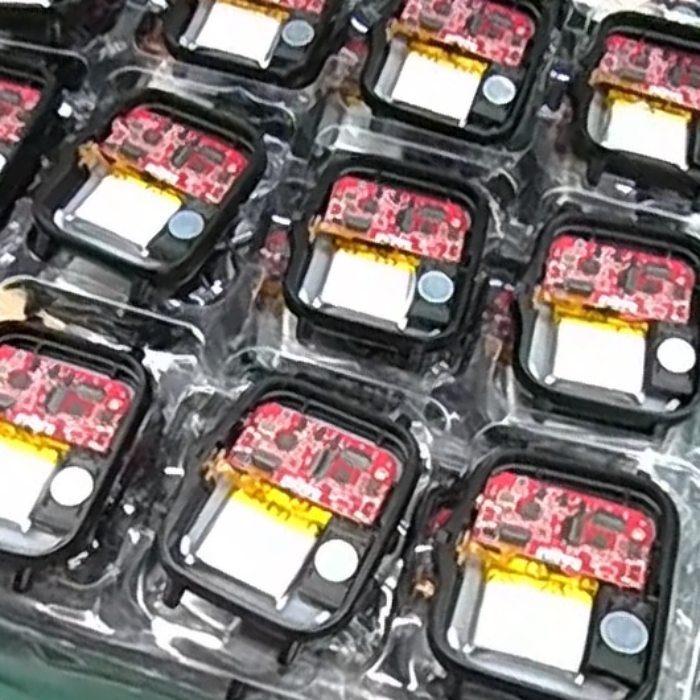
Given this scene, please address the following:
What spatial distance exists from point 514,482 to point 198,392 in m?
0.06

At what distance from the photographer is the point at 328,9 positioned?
207mm

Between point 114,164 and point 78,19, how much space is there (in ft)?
0.14

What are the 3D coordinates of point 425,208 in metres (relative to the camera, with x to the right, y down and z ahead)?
(0.017, -0.031, 0.189)

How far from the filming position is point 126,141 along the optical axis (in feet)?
0.61

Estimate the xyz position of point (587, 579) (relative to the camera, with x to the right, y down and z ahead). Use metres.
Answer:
(0.041, 0.040, 0.152)

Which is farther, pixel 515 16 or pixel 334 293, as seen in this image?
pixel 515 16

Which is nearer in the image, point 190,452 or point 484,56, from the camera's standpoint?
point 190,452

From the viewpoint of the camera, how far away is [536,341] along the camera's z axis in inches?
7.10

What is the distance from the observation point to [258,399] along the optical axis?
16.8cm

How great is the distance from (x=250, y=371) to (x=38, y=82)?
89 mm

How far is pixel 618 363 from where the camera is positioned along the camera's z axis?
176 millimetres

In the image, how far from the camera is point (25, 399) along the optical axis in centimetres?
16.6

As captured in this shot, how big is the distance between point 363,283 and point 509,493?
0.05 m

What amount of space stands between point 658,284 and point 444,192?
0.162 feet

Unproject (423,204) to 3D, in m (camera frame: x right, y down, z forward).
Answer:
(0.016, -0.032, 0.189)

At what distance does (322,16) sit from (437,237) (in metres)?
0.06

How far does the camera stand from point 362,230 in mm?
186

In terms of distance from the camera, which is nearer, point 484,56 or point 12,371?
point 12,371

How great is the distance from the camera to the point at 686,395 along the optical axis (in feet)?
0.57

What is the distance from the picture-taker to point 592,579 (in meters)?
0.15
